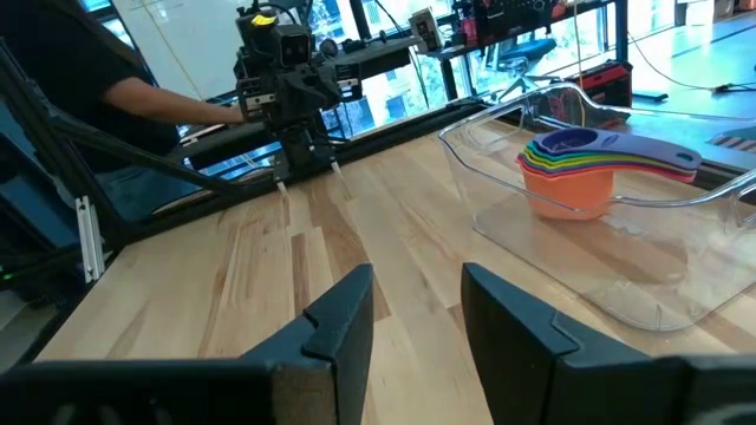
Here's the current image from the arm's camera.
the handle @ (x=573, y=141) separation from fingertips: 316 mm
